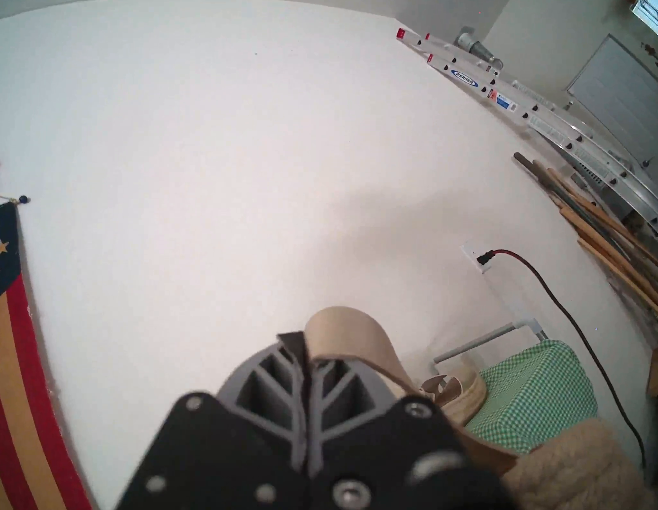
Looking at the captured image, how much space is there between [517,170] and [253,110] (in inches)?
51.02

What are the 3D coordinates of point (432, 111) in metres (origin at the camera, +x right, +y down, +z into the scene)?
(0.525, -0.720, 1.545)

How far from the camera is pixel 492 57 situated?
3.022 m

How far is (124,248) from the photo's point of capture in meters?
0.623

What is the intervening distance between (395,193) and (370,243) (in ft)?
0.860

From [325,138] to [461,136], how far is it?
2.583ft

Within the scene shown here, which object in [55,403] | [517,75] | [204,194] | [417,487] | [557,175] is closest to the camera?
[417,487]

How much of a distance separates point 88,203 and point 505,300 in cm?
117.1

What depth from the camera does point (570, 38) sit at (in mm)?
2708

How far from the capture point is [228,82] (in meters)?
1.098

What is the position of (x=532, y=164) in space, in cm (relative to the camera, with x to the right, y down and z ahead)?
(102.9, -45.4, 152.1)

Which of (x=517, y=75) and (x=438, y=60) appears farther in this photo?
(x=517, y=75)

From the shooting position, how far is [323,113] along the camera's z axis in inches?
46.59

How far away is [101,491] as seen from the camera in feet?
1.264

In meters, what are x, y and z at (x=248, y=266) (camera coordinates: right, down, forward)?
(-0.183, 0.027, 0.708)

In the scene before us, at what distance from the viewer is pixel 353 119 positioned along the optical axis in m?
1.236

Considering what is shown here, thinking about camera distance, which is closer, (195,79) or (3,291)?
(3,291)

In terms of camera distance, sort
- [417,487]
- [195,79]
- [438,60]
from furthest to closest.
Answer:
[438,60] > [195,79] > [417,487]

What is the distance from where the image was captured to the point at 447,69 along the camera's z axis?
1.925 meters

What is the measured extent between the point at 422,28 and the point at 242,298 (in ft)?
10.536

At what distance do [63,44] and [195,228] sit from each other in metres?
1.072

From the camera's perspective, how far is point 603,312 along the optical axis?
1.141 m

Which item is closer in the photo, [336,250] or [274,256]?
[274,256]
